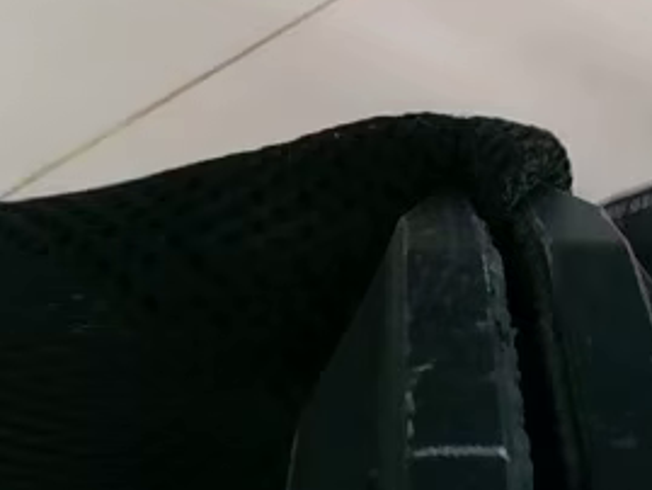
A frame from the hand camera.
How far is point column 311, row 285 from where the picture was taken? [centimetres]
9.9 cm
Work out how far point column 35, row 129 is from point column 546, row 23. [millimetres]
214 mm
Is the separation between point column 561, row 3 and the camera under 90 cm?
Yes
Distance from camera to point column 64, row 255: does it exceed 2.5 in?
Yes
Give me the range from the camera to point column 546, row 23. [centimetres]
37.7 cm
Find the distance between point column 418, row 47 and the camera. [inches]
13.2 in
